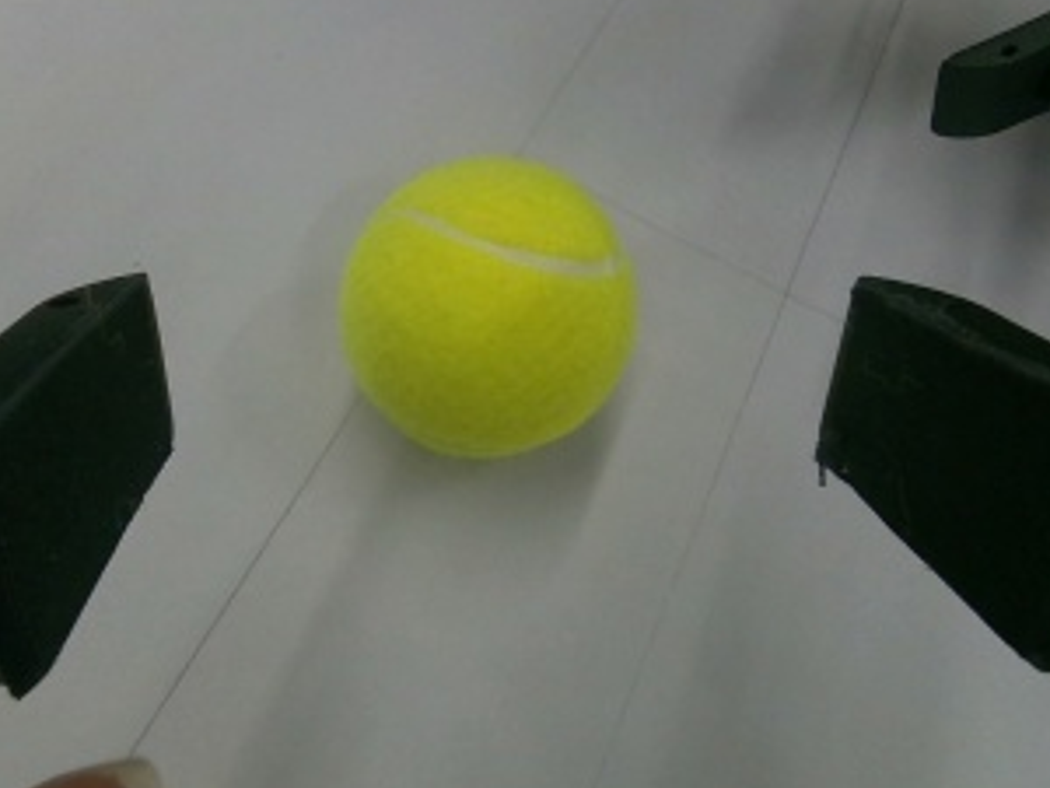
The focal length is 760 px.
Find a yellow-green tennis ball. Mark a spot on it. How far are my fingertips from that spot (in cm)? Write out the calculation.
Where the fingertips would meet: pixel (481, 345), depth ≈ 10.8 cm
Yellow-green tennis ball: pixel (488, 299), depth ≈ 14.4 cm
Ahead = object depth - fingertip depth = 14.4 - 10.8 = 3.6 cm
Right of the fingertips ≈ 0.3 cm
Down from the fingertips ≈ -1.0 cm
Total distance = √(ahead² + right² + down²) = √(3.6² + 0.3² + (-1.0)²) = 3.7 cm
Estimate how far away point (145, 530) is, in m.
0.18
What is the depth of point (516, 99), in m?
0.25
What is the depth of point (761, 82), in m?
0.27
